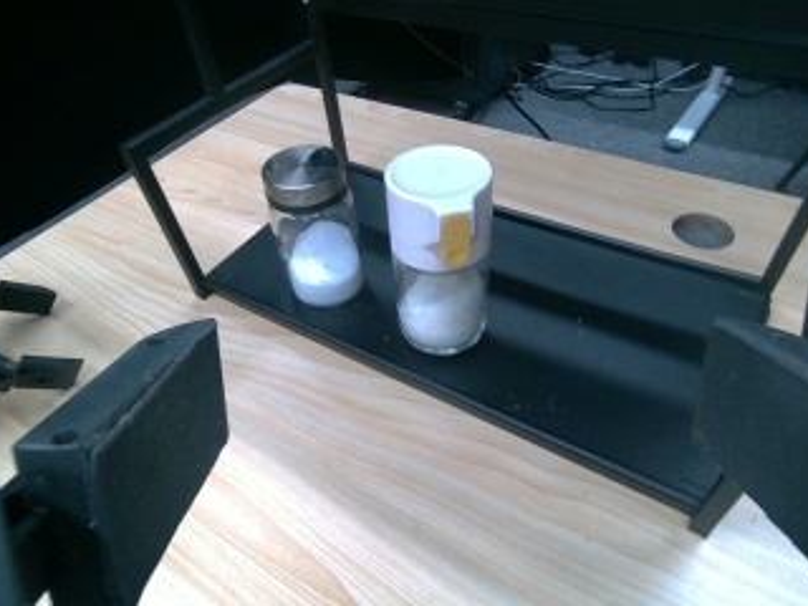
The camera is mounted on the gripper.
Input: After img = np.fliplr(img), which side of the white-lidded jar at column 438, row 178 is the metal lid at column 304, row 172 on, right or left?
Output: Right.
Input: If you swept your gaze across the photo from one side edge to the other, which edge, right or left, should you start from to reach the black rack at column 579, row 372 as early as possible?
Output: Right.
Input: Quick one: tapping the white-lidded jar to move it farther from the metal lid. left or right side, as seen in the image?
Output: Left.
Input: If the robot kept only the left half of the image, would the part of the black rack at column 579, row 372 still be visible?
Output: No.
